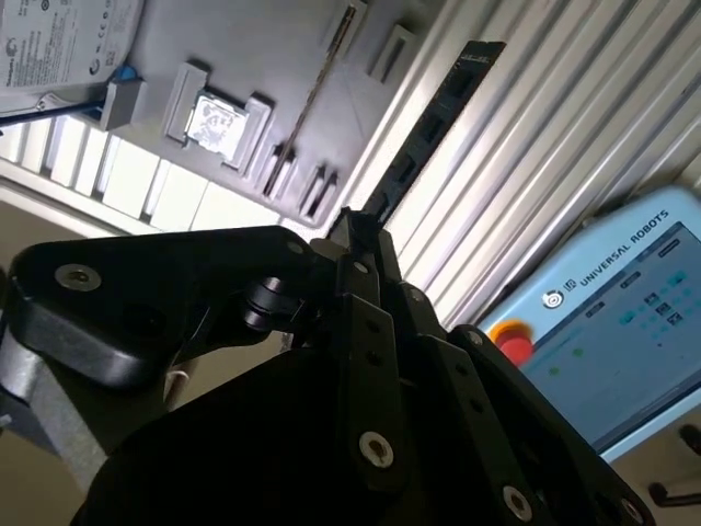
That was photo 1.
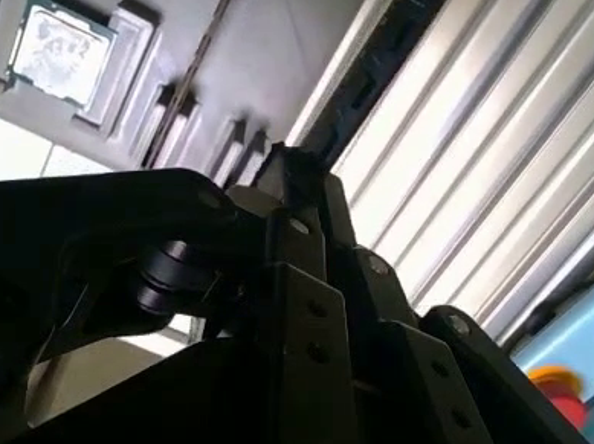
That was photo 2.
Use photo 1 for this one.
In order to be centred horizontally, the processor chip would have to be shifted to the right.
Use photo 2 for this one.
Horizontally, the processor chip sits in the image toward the left.
